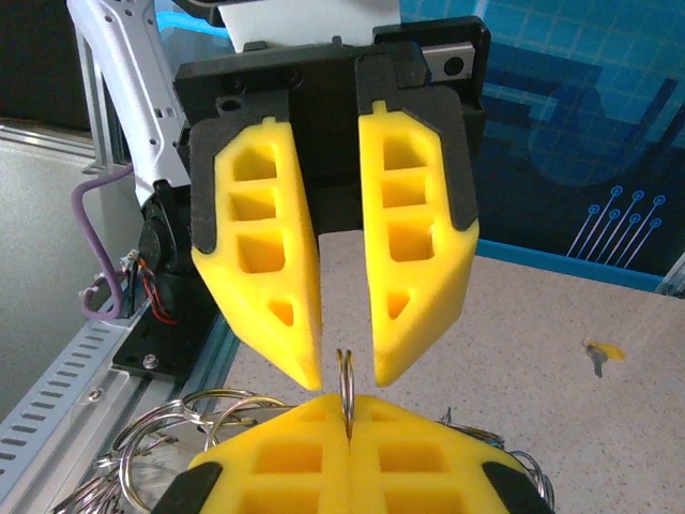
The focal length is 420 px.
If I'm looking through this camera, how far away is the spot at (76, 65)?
About 67.6 cm

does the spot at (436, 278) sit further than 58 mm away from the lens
Yes

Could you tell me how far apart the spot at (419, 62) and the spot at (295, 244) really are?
About 6.4 cm

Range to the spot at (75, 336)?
About 40.4 cm

